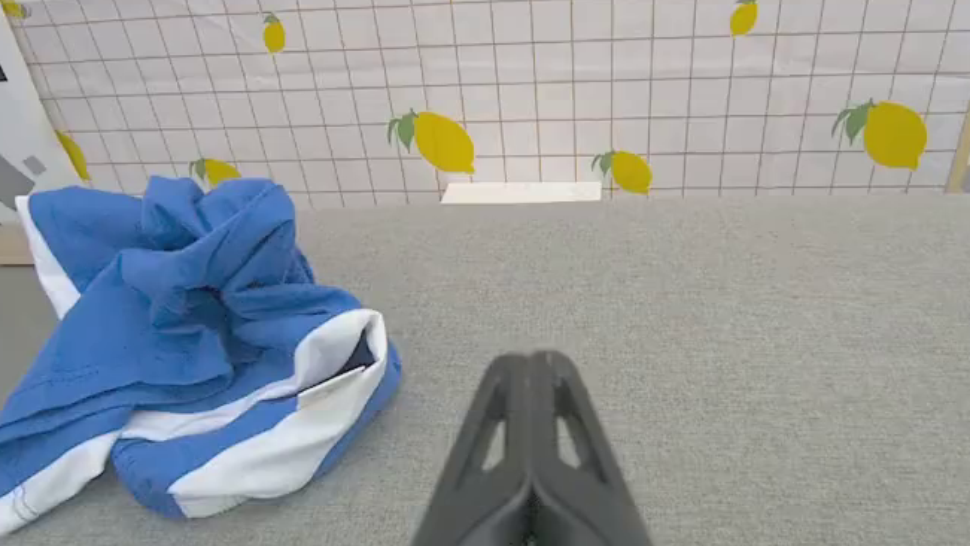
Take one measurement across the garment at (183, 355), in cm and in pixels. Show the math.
Physical size ≈ 14.5 cm
Edges: (167, 180), (198, 517)
Apparent size = √((198 - 167)² + (517 - 180)²) = 338 px
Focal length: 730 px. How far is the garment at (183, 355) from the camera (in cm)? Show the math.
Distance = focal length · physical size / apparent size = 730 · 14.5 / 338 = 31.3 cm
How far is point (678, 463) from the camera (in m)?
0.29
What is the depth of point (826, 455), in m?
0.28
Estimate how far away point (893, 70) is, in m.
0.87
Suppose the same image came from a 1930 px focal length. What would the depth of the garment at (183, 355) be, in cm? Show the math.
Distance = focal length · physical size / apparent size = 1930 · 14.5 / 338 = 82.8 cm
